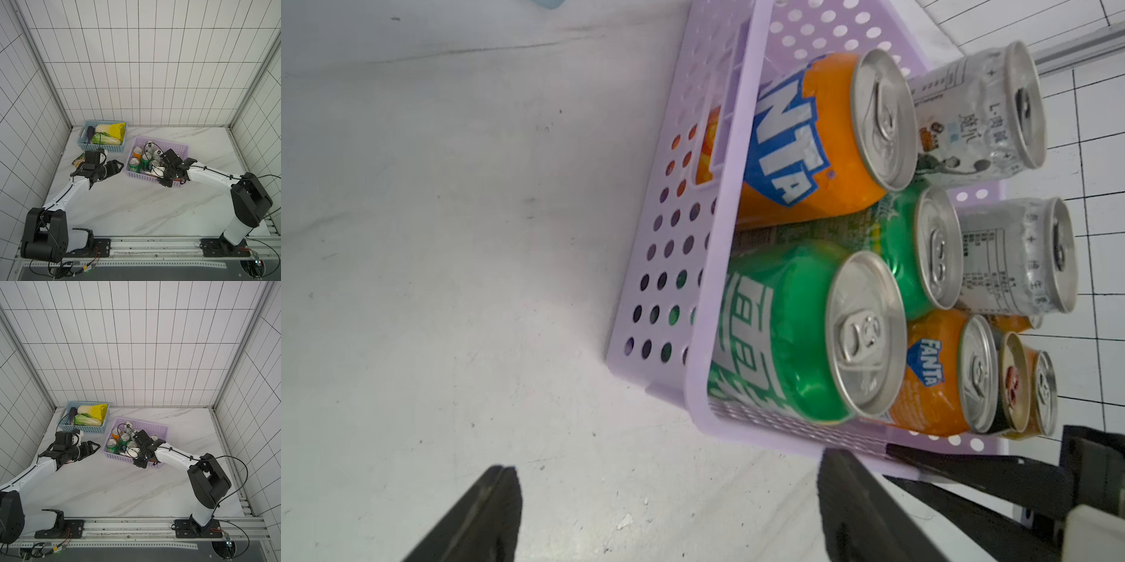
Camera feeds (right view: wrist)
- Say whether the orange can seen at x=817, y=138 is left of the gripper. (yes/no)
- No.
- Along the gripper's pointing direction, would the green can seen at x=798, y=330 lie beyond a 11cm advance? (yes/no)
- No.
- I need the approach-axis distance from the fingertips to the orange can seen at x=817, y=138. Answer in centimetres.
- About 11.1cm.
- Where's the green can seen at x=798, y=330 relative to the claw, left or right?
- Right.
